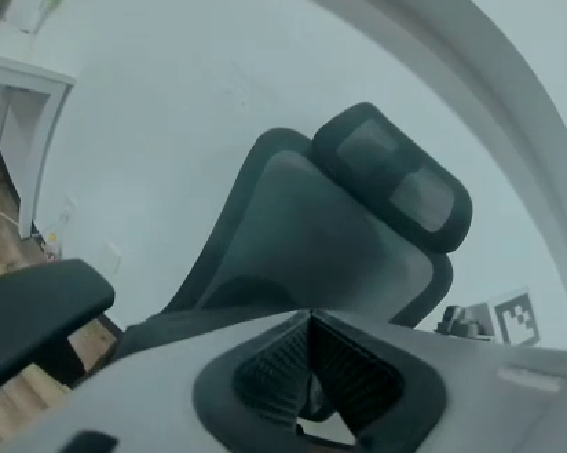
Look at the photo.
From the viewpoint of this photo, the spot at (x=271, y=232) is 433 mm away.
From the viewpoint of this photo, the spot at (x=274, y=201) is 422 mm away.
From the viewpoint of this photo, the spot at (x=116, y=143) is 516 mm away.
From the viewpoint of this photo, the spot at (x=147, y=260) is 579 mm away.
